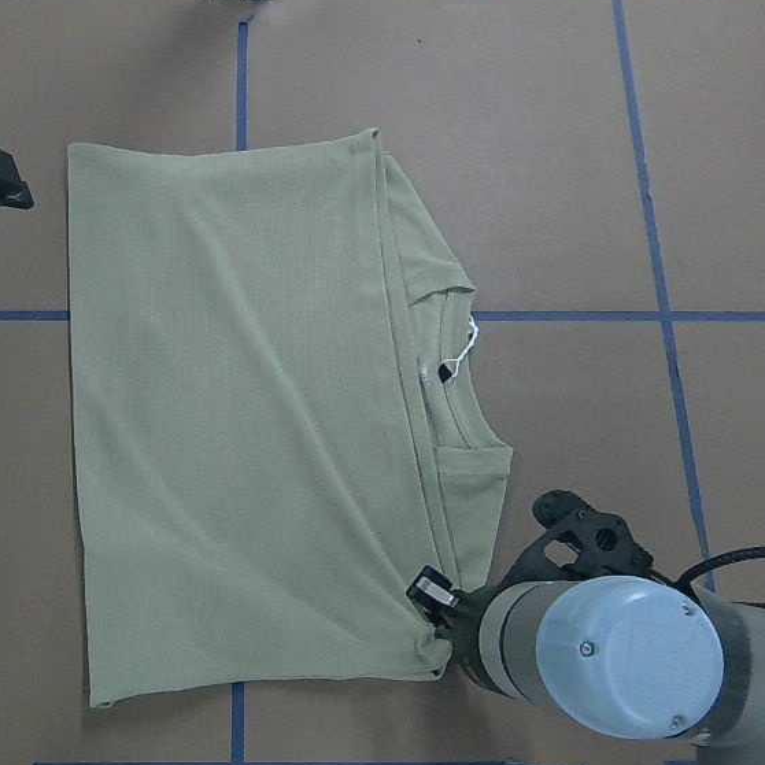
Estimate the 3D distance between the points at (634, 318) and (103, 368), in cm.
49.5
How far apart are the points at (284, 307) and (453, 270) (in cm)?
16.4
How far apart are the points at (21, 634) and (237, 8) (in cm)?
68.3
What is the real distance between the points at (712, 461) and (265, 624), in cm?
42.7
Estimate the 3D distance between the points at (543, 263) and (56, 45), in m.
0.553
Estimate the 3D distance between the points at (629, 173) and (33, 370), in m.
0.617
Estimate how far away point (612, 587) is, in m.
0.473
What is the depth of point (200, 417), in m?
0.852
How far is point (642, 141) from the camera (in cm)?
97.4
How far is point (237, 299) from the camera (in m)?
0.883
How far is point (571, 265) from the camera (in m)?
0.925
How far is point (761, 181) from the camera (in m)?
0.954
